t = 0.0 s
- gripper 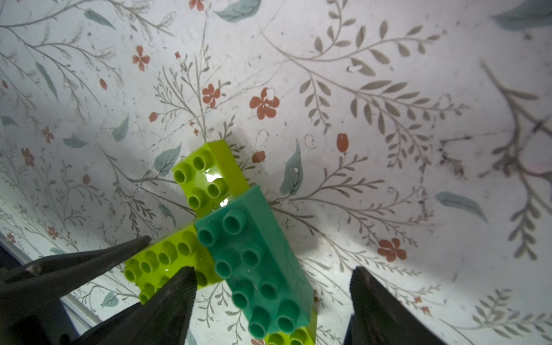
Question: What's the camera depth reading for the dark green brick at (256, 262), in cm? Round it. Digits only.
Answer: 8

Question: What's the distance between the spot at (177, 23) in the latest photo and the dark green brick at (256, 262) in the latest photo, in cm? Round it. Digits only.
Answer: 14

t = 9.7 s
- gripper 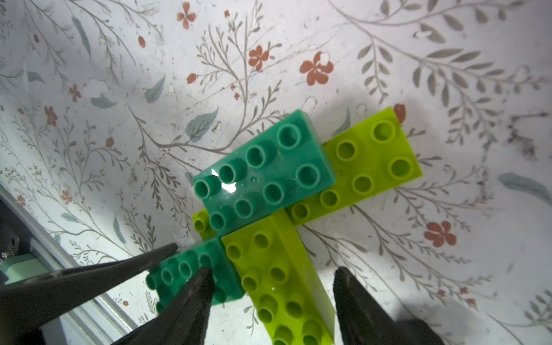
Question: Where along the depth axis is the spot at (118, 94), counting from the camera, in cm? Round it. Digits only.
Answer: 16

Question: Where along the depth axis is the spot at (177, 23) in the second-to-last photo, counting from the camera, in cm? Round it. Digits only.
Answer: 12

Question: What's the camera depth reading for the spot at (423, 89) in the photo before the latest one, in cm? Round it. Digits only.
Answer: 9

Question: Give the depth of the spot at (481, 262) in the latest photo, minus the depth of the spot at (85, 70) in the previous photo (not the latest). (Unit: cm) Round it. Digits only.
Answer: -5

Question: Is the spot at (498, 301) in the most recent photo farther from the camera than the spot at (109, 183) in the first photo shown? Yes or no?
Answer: no

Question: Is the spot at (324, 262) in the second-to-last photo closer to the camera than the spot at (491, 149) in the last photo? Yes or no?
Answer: no

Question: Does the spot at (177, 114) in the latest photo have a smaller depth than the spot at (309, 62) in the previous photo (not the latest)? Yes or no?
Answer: no

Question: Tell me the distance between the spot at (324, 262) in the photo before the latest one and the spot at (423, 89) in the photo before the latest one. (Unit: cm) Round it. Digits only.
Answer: 10

